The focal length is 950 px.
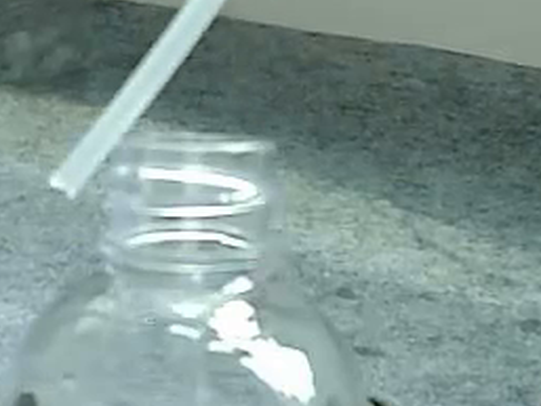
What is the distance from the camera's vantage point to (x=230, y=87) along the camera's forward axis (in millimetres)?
439

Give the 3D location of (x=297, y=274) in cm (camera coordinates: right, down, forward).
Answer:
(0.9, 2.5, 32.9)

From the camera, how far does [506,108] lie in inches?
16.96

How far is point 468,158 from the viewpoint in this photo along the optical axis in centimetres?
39.6

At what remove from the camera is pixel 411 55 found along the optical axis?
47.0cm

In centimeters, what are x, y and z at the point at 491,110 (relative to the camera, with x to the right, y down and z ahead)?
(9.6, -4.0, 43.0)

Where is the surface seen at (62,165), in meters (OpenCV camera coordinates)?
(-0.085, -0.016, 0.381)

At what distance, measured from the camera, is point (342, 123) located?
417 millimetres

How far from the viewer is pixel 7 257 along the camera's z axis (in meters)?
0.329

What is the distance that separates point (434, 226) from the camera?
0.358 metres

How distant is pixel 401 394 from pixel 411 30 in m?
0.237

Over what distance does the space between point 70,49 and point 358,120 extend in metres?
0.150

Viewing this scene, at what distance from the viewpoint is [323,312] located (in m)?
0.314

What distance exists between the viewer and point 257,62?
0.461m
